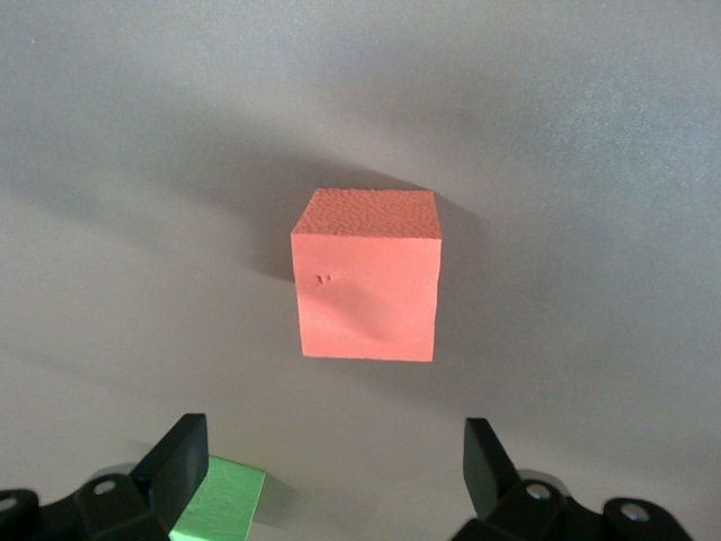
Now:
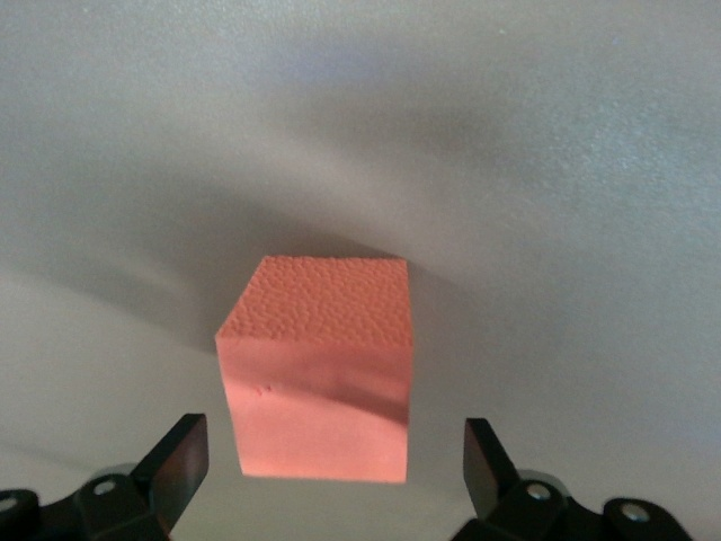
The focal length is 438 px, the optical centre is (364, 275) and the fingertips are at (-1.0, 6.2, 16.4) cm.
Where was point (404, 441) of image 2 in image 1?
[432, 324]
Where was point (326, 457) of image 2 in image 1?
[370, 338]
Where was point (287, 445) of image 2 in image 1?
[340, 327]
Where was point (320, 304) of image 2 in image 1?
[367, 216]
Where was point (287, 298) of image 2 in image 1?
[341, 212]
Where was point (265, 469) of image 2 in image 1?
[321, 348]
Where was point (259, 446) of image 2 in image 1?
[318, 327]
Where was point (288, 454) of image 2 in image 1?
[340, 335]
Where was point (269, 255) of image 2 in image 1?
[321, 188]
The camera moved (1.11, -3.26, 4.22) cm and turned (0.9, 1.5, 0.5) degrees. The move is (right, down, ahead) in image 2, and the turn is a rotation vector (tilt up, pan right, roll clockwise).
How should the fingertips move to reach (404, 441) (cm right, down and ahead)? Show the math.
Same point in image 1: (432, 324)
Lens distortion: small
Without the rotation = (432, 324) rotated by (-0.9, -1.5, -0.5) degrees = (421, 330)
Shift in y = 330 - 441 = -111 px
Pixels from centre = 330 - 275 = 55 px
Depth = (focal length × move down - pixels from centre × move ahead) / shift = (438 × (-3.26) - 55 × 4.22) / (-111) = (-1427.88 - 232.1) / (-111) = -1659.98 / (-111) = 15.0 cm
Right of the camera = (x - centre x) × depth / focal length = (404 - 364) × 15.0 / 438 = 1.4 cm
Down from the camera = (y - centre y) × depth / focal length = (441 - 275) × 15.0 / 438 = 5.7 cm
Offset = (right, down, depth) - fingertips = (1.4, 5.7, 15.0) - (-1.0, 6.2, 16.4) = (2.4, -0.5, -1.4) cm
Would the fingertips close on that exact spot? maybe
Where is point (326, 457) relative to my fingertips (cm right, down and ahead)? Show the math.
Same point in image 1: (370, 338)
Lens distortion: small
Without the rotation = (370, 338) rotated by (-0.9, -1.5, -0.5) degrees = (359, 345)
Shift in y = 345 - 457 = -112 px
Pixels from centre = 345 - 275 = 70 px
Depth = (focal length × move down - pixels from centre × move ahead) / shift = (438 × (-3.26) - 70 × 4.22) / (-112) = (-1427.88 - 295.4) / (-112) = -1723.28 / (-112) = 15.4 cm
Right of the camera = (x - centre x) × depth / focal length = (326 - 364) × 15.4 / 438 = -1.3 cm
Down from the camera = (y - centre y) × depth / focal length = (457 - 275) × 15.4 / 438 = 6.4 cm
Offset = (right, down, depth) - fingertips = (-1.3, 6.4, 15.4) - (-1.0, 6.2, 16.4) = (-0.3, 0.2, -1.0) cm
Would the fingertips close on that exact spot? yes
